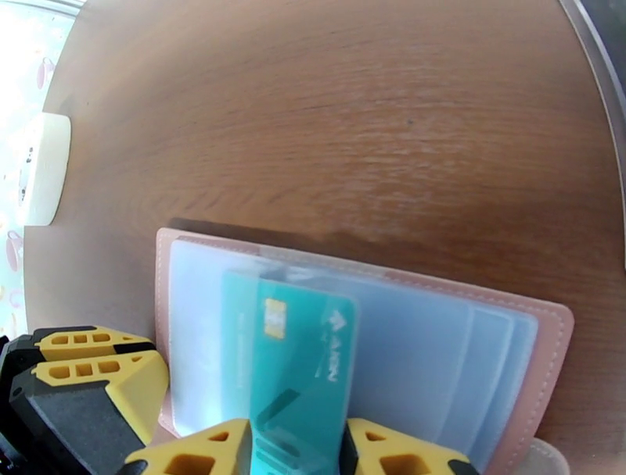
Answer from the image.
What would the camera-frame (x right, y down, z forward) coordinates of the card be, in millimeters, if you shifted the origin to the gripper's fingertips? -> (-4, -23, -2)
